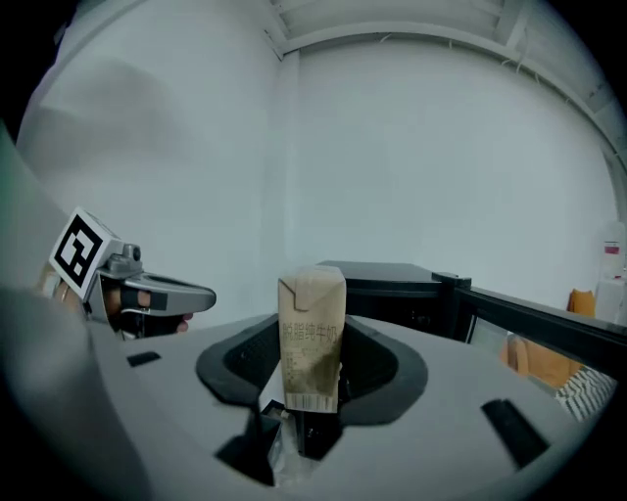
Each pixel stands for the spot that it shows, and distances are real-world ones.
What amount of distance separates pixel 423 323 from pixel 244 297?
0.688m

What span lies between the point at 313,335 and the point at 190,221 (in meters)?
0.534

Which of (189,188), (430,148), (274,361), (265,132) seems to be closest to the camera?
(274,361)

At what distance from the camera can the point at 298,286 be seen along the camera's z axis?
0.311 ft

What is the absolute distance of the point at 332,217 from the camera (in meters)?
0.659

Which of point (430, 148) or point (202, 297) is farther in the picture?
point (430, 148)

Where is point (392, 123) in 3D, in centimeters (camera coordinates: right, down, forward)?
(39.0, -60.0, 55.3)

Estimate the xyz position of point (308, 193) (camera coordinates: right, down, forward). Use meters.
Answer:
(-0.024, -0.254, 0.694)

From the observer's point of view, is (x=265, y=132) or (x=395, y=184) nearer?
(x=395, y=184)

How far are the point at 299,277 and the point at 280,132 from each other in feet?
2.987

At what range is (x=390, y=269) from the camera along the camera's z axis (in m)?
0.416

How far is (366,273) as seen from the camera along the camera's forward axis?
0.360 meters

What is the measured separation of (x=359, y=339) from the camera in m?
0.079

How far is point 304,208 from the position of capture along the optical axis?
2.297 feet

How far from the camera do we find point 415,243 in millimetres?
546

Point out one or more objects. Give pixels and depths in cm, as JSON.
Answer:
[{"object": "carton", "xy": [312, 333], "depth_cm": 9.2}]

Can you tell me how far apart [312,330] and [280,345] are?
26 mm

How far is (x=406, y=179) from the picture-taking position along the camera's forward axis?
551 millimetres
